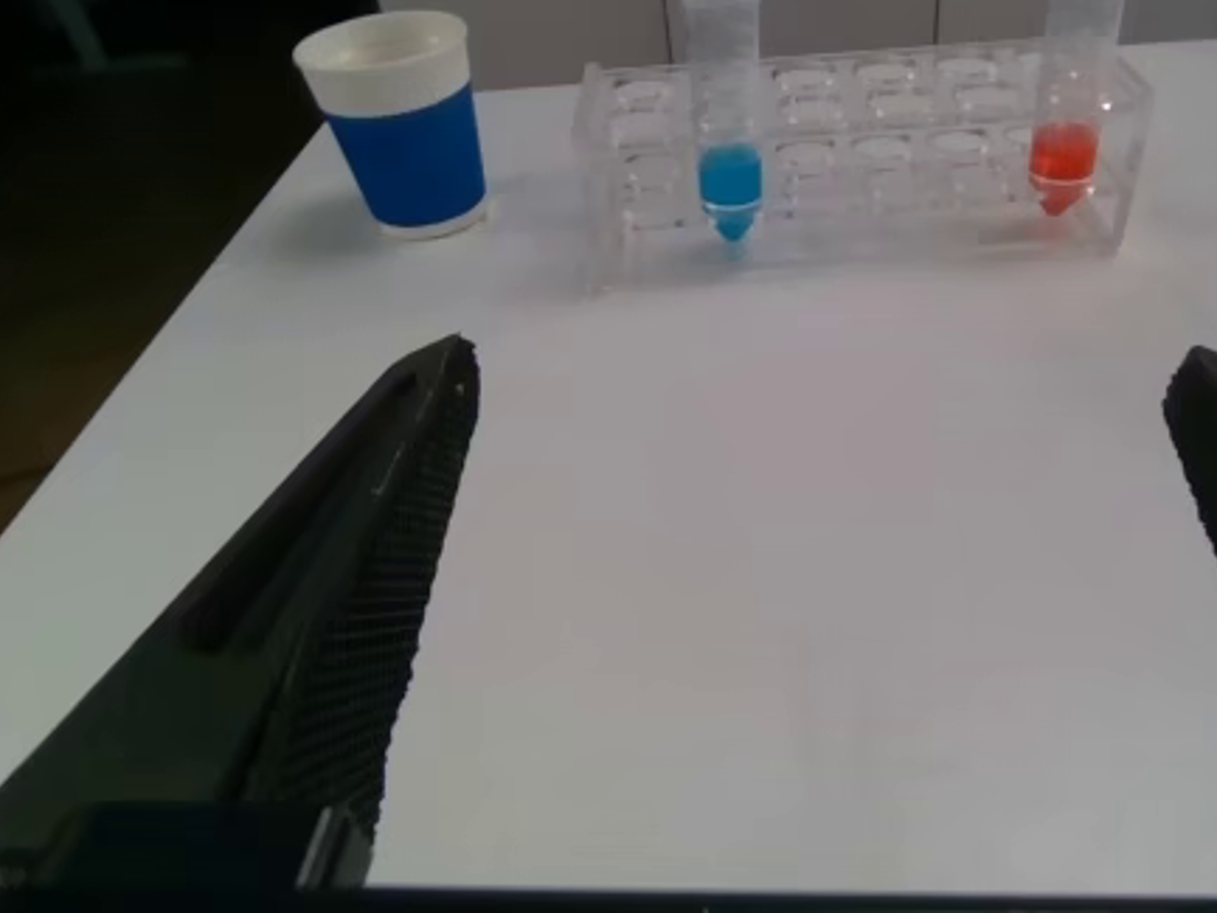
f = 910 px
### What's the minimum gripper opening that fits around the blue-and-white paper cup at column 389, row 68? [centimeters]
Around 6.4 cm, I'd say.

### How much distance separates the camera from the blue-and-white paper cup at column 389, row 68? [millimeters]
It's 393 mm away.

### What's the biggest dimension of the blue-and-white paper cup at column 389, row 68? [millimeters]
Maybe 107 mm.

